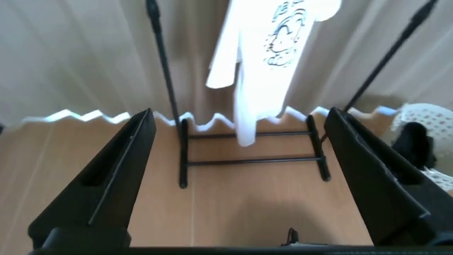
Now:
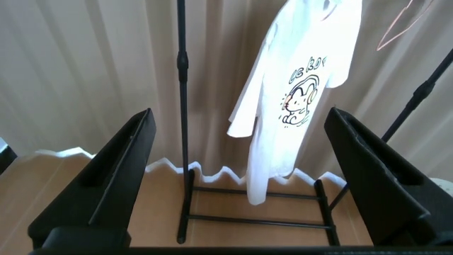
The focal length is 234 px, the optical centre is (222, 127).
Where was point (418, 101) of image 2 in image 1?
[413, 29]
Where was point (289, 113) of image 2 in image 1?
[275, 54]
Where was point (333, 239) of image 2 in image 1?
[324, 170]
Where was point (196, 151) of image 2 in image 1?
[185, 99]
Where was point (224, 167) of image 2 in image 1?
[215, 114]
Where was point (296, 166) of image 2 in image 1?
[286, 105]
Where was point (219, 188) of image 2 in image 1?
[213, 134]
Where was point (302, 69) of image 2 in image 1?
[287, 3]
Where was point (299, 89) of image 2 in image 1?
[284, 27]
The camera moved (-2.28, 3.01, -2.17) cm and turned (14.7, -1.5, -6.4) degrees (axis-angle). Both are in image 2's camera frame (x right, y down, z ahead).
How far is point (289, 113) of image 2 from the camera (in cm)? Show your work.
In image 1: (275, 54)
Lens distortion: small
Without the rotation = (275, 54) rotated by (-14.7, 1.5, 6.4) degrees = (283, 122)
Parallax in y = 122 − 113 = 9 px, too small to triangulate
Estimated depth ≈ 73.3 cm
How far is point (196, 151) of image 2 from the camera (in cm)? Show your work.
In image 1: (185, 99)
Lens distortion: small
Without the rotation = (185, 99) rotated by (-14.7, 1.5, 6.4) degrees = (191, 156)
Parallax in x = 191 − 196 = -5 px, too small to triangulate
Estimated depth ≈ 125.0 cm
